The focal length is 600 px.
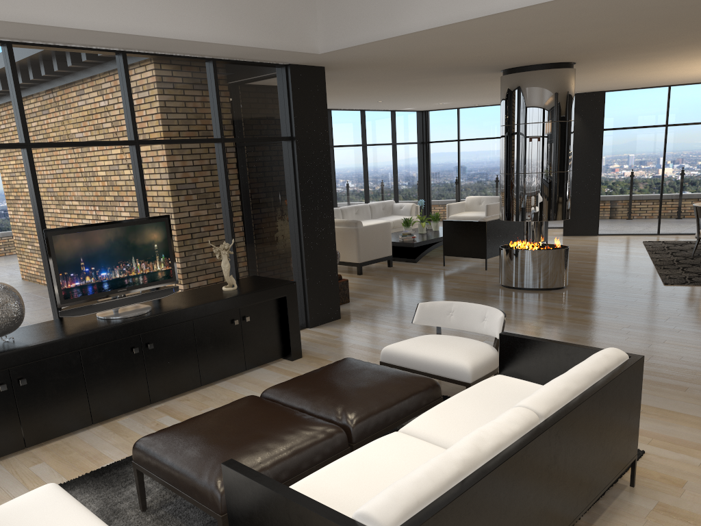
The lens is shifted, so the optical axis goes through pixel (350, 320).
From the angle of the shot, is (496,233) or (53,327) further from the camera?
(496,233)

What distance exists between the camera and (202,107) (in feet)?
18.0

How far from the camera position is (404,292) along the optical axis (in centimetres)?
816

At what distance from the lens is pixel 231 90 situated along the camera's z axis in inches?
223

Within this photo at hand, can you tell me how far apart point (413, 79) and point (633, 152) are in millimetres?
5930

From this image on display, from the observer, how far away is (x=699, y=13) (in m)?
4.73

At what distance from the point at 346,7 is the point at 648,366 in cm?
397

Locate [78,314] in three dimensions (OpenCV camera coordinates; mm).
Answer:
(-2005, -51, 4452)

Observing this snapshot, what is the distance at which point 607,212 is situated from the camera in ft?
39.4

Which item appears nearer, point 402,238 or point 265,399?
point 265,399

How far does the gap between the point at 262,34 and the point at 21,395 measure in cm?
340

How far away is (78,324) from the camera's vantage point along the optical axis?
4449mm

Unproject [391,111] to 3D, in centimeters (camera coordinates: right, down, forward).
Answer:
(91, -458, 1321)

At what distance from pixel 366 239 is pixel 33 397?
6.21 meters

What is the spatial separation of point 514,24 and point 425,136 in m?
9.48

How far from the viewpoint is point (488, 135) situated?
535 inches

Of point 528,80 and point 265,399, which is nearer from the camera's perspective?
point 265,399

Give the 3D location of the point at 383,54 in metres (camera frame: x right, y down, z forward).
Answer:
(0.32, -2.55, 5.78)

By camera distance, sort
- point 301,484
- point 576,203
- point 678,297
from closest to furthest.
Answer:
point 301,484, point 678,297, point 576,203

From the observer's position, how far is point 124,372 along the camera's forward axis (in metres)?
4.54

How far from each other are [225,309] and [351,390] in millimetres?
1848

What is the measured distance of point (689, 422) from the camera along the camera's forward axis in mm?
3982

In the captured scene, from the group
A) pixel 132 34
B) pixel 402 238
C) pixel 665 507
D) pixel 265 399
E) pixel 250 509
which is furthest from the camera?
pixel 402 238
